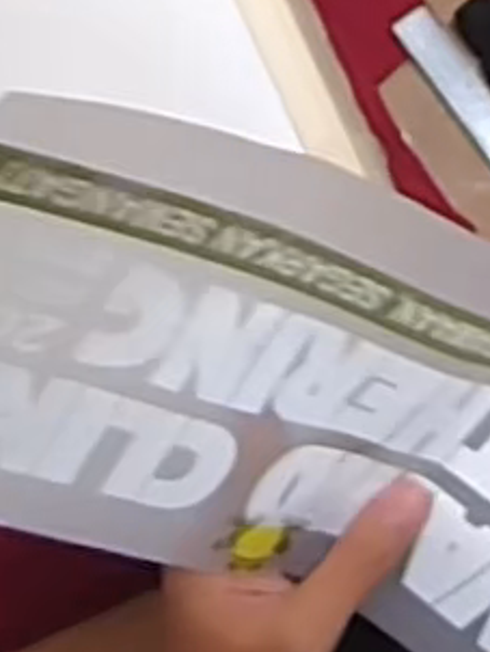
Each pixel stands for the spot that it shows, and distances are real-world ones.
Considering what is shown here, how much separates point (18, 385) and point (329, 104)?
1.207 ft

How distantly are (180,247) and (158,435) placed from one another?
6.7 cm

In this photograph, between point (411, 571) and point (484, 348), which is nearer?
point (484, 348)

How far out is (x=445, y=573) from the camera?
41.1cm

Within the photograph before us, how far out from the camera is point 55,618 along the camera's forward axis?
0.778 metres

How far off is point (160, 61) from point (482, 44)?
0.784ft

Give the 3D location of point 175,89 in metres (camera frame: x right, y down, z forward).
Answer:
(-0.035, -0.122, 0.662)

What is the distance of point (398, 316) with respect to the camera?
0.354m

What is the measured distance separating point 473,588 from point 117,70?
1.213ft

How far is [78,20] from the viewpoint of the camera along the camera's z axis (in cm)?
67.1

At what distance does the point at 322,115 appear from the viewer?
2.161ft

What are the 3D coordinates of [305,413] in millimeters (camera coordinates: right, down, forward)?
(18, 26, 373)

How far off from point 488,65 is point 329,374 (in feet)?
1.605

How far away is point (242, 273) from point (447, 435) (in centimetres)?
10.9

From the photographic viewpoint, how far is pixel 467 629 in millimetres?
409

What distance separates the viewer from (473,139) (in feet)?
2.650

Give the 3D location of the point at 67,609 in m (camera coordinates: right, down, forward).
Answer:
(-0.111, 0.178, 0.777)

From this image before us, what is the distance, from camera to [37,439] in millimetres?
347

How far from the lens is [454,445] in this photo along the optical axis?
15.93 inches
